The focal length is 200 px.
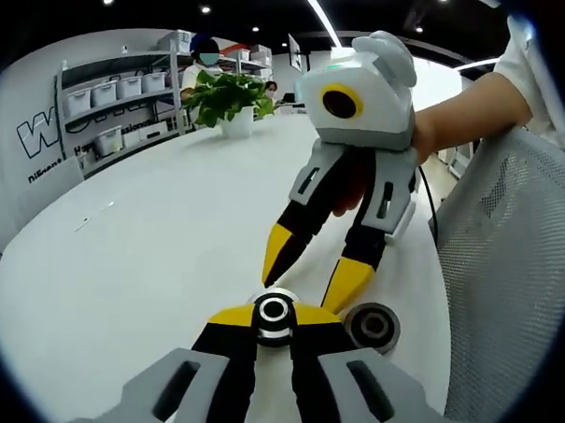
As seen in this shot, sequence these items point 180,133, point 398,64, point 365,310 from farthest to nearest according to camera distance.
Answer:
point 180,133, point 365,310, point 398,64

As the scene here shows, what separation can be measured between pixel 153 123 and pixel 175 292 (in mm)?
2871

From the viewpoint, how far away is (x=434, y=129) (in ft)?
0.486

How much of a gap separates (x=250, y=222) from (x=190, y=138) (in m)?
0.894

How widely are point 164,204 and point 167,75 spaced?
2472 millimetres

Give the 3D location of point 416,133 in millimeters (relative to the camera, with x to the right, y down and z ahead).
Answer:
(127, -74, 146)

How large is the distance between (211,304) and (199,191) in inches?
9.21

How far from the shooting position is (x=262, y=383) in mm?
90

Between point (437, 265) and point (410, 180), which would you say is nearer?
point (410, 180)

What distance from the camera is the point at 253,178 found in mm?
363

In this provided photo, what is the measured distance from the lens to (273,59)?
174.18 inches

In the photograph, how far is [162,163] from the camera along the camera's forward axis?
1.781 feet

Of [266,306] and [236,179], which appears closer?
[266,306]

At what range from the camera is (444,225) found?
19.9cm

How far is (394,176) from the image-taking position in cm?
11.5

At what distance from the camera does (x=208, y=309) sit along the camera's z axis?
0.140 m

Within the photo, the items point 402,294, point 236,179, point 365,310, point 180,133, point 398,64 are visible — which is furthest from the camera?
point 180,133

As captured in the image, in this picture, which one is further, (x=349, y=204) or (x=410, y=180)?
(x=349, y=204)

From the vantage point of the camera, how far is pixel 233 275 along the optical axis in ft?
0.566

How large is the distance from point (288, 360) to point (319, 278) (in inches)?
3.10

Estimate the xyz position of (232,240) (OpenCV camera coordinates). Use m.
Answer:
(-0.057, 0.032, 0.216)

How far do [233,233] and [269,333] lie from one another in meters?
0.136

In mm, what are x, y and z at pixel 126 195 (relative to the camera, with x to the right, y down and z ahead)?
(-362, -39, 355)
